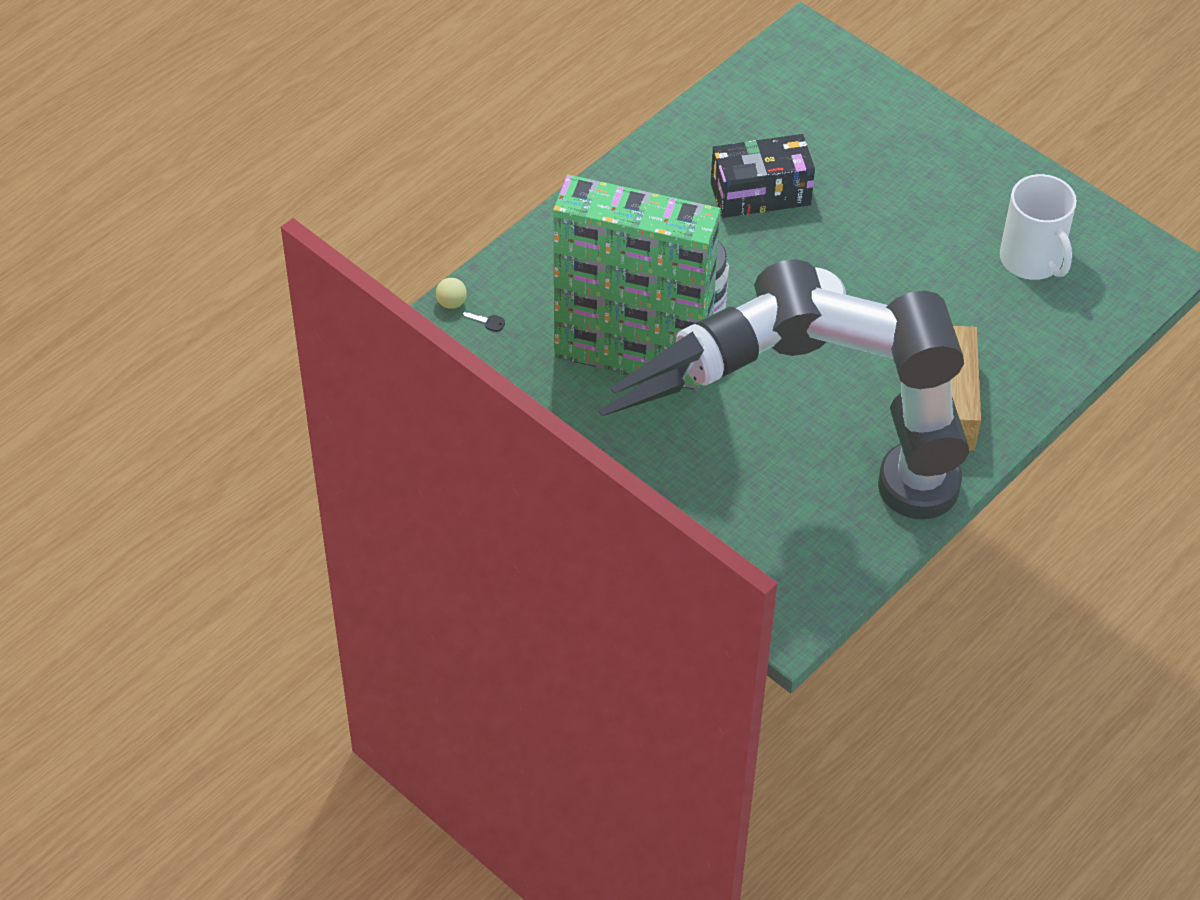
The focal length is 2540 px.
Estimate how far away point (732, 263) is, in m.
3.339
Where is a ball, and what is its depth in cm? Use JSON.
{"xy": [451, 293], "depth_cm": 325.8}
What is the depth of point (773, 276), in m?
2.939
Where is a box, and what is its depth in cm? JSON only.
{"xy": [629, 273], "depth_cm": 306.9}
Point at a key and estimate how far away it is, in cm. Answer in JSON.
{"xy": [489, 322], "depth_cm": 327.1}
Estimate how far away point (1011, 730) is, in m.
3.999
